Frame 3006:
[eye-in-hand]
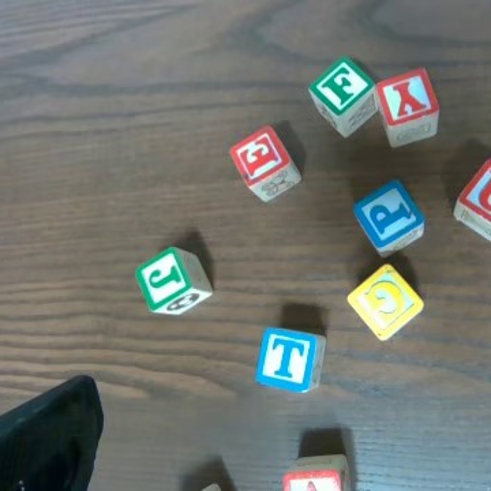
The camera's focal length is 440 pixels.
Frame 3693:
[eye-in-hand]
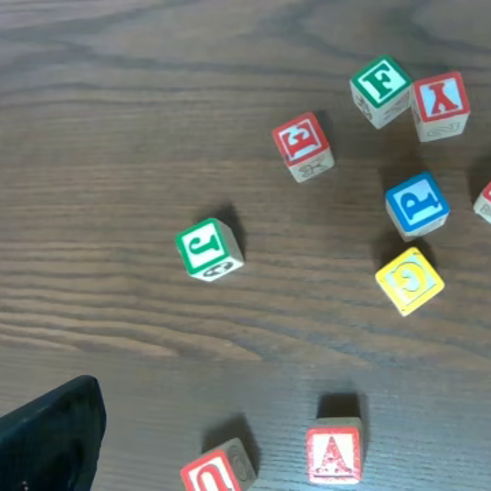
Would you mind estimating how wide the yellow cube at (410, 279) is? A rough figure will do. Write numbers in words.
three centimetres
